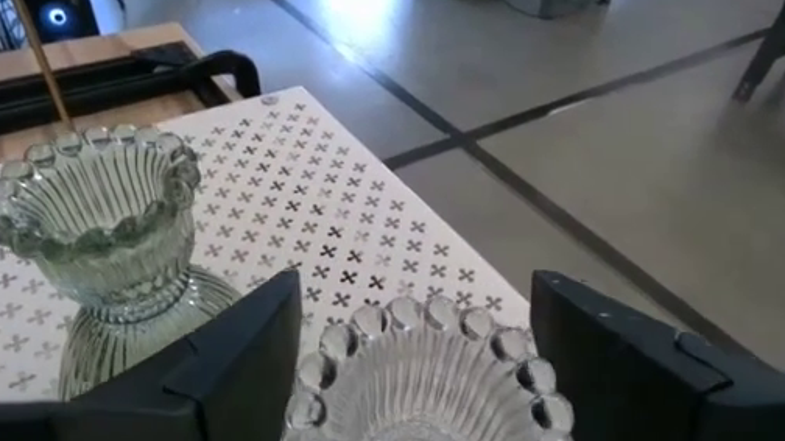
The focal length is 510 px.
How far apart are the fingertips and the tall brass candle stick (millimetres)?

approximately 360 mm

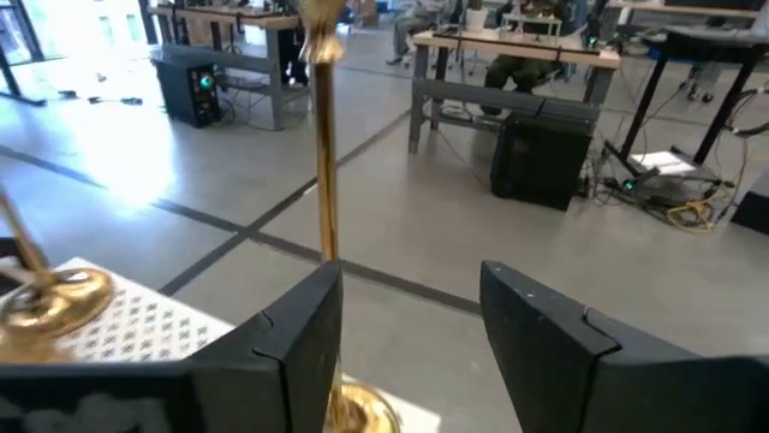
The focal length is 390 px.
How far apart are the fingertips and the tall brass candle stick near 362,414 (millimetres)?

approximately 133 mm

